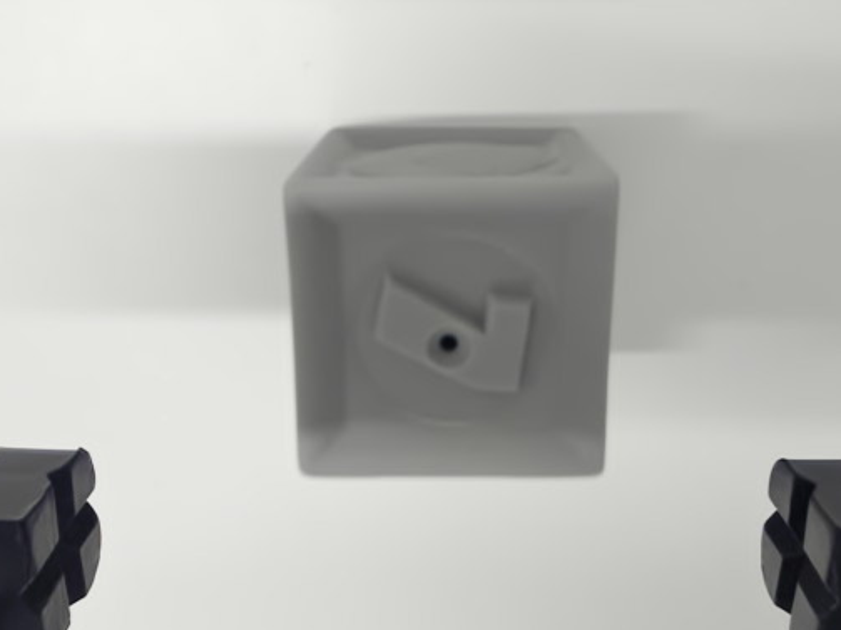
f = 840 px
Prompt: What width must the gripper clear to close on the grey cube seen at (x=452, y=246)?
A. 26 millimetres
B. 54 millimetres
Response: B

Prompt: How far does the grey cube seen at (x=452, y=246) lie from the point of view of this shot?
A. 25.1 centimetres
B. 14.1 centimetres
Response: B

